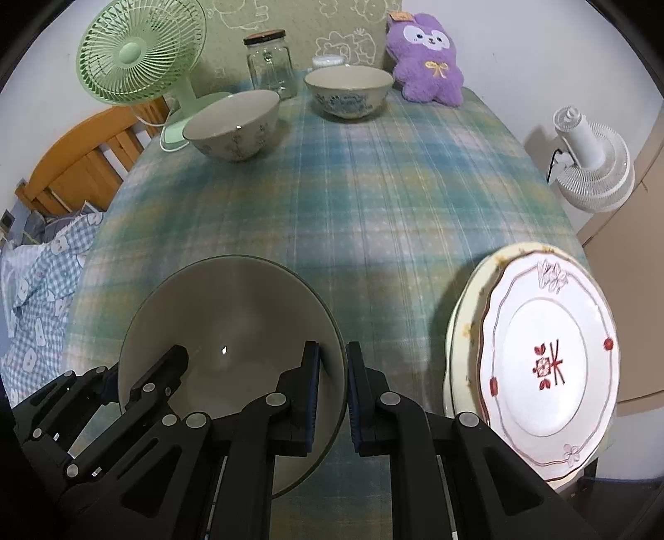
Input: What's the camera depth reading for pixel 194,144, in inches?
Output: 9.0 inches.
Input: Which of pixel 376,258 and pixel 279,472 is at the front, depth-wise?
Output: pixel 279,472
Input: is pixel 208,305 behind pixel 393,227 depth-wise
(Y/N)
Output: N
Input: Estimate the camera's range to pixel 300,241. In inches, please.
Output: The depth is 9.2 inches.
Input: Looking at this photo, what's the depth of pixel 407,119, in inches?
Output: I'd say 12.6 inches.
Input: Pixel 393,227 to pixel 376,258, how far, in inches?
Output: Somewhere around 1.5 inches.
